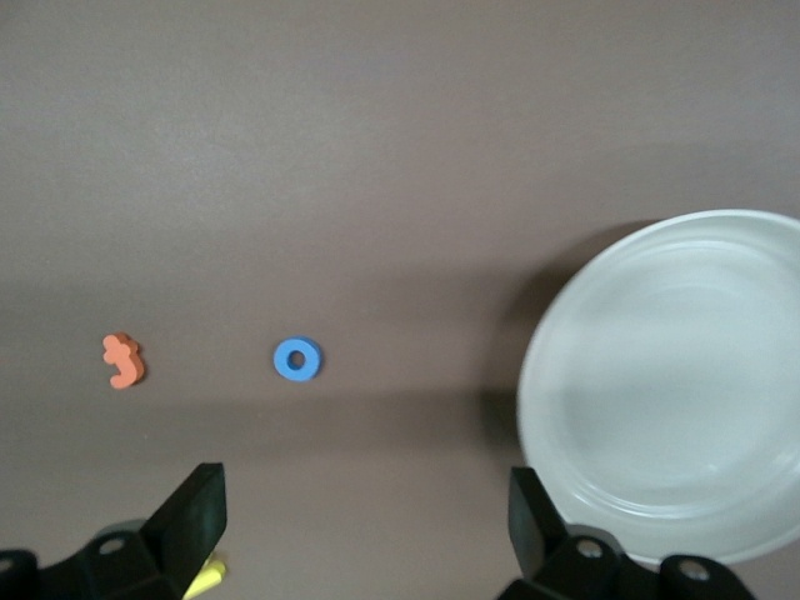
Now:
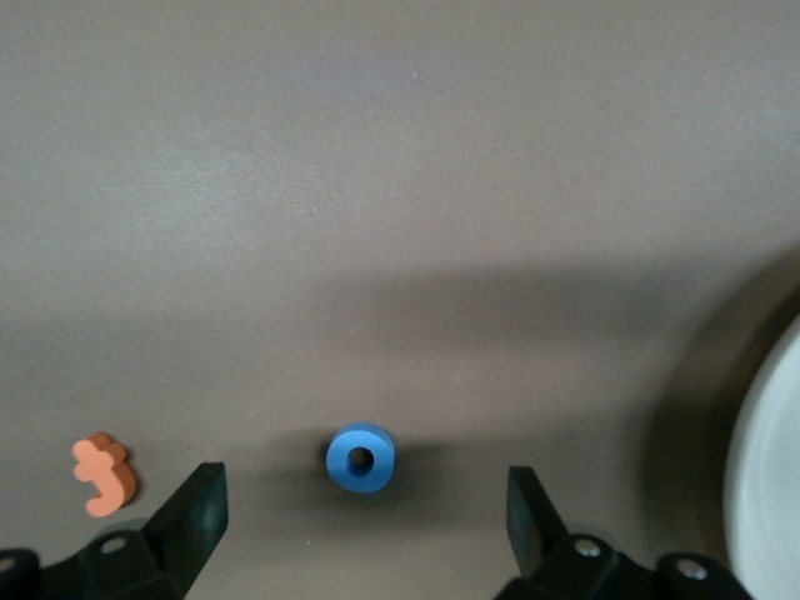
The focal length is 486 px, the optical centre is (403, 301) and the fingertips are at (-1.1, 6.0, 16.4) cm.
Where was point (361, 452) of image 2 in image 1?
[297, 354]
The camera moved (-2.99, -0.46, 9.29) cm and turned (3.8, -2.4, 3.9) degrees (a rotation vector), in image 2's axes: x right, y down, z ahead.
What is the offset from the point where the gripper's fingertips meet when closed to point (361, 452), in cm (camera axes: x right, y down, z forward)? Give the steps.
Same point in image 1: (297, 354)
Lens distortion: small
With the camera's turn undone = (297, 354) rotated by (-3.8, 2.4, -3.9) degrees = (322, 393)
Disparity in y = 393 - 452 = -59 px
Pixels from centre = 393 - 301 = 92 px
Depth = (focal length × move down - pixels from centre × move ahead) / disparity = (486 × (-0.46) - 92 × 9.29) / (-59) = (-223.56 - 854.68) / (-59) = -1078.24 / (-59) = 18.3 cm
Right of the camera = (x - centre x) × depth / focal length = (361 - 403) × 18.3 / 486 = -1.6 cm
Down from the camera = (y - centre y) × depth / focal length = (452 - 301) × 18.3 / 486 = 5.7 cm
Offset = (right, down, depth) - fingertips = (-1.6, 5.7, 18.3) - (-1.1, 6.0, 16.4) = (-0.5, -0.3, 1.9) cm
Between the fingers? no
